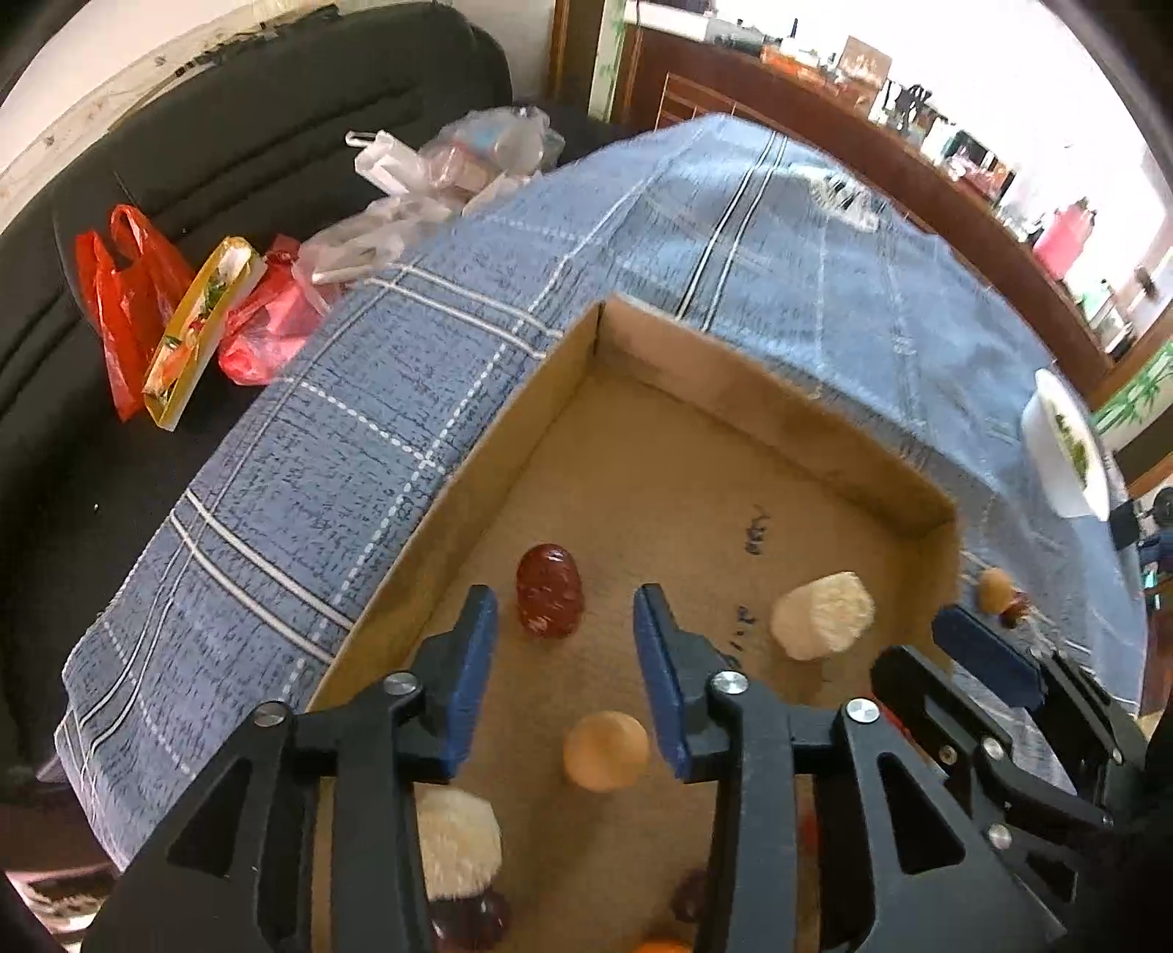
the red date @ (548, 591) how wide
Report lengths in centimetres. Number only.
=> 2.2
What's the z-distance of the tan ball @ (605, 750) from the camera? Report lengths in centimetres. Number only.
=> 11.6
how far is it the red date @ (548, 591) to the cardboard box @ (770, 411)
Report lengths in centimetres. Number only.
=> 12.3
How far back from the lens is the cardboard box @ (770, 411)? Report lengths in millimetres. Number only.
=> 183
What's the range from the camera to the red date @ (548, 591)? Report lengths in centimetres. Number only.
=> 14.3
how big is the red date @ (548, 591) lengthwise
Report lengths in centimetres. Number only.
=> 3.2
